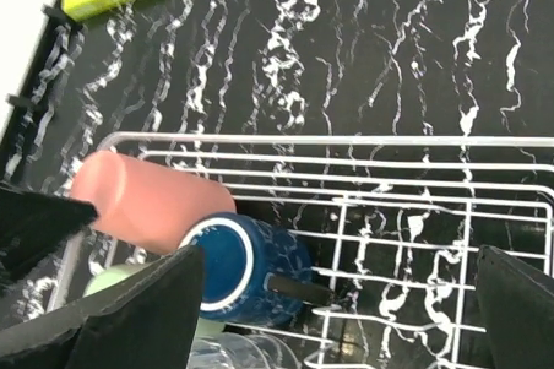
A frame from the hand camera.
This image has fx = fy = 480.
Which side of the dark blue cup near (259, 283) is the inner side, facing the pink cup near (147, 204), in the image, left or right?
Left
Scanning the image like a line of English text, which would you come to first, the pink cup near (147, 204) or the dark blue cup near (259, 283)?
The pink cup
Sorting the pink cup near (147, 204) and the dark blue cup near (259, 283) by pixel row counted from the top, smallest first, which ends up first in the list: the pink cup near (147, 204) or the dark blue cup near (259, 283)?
The pink cup
